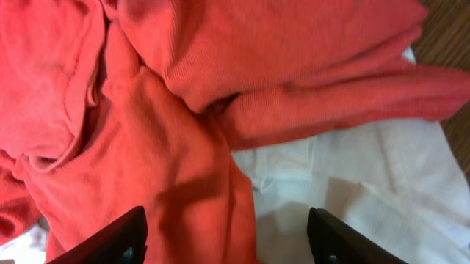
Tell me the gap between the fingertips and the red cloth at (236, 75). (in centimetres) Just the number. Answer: 6
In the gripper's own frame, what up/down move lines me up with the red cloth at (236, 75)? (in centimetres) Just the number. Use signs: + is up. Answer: 5
